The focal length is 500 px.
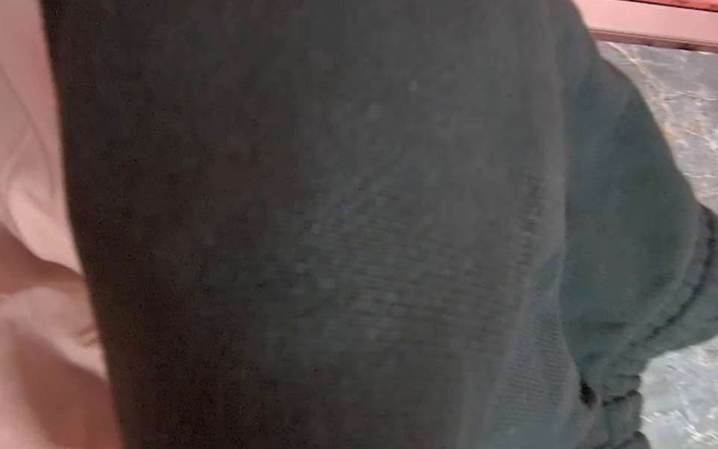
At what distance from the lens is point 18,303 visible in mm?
191

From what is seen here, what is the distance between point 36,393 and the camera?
0.575 ft

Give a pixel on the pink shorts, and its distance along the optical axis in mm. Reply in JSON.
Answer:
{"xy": [7, 358], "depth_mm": 180}

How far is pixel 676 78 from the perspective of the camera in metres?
0.324

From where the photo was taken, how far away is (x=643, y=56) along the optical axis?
32.3cm

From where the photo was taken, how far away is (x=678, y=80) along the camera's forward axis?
324 millimetres

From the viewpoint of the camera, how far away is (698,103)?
324 millimetres

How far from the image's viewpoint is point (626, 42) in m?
0.323

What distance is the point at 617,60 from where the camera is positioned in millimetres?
320
